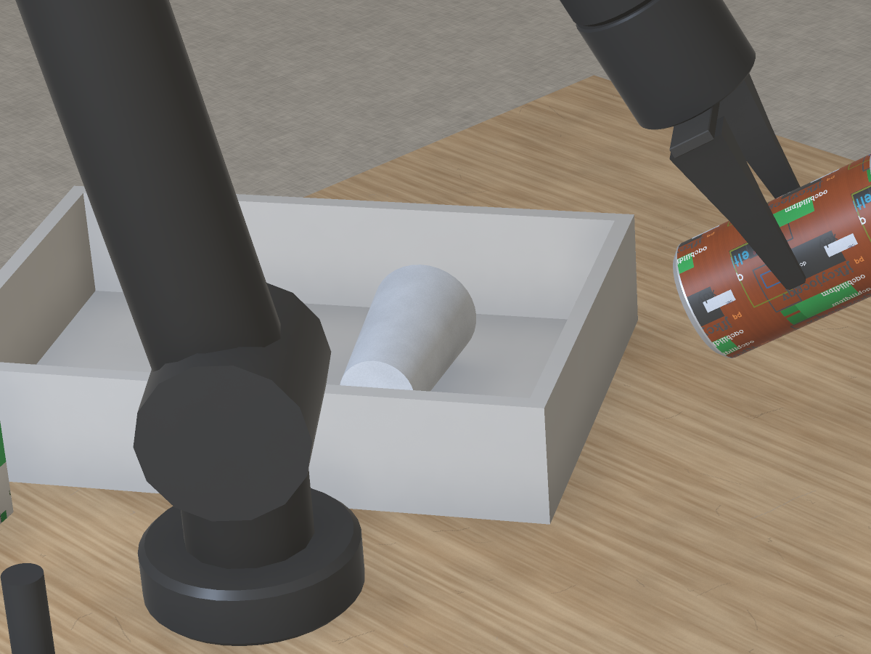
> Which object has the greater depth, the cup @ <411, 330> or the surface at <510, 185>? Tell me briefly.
the surface at <510, 185>
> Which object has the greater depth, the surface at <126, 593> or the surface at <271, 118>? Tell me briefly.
the surface at <271, 118>
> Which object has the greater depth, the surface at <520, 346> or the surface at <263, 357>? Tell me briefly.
the surface at <520, 346>
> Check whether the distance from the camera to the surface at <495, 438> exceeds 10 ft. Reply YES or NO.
NO
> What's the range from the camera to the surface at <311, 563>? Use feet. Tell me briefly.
Close to 5.2 ft.
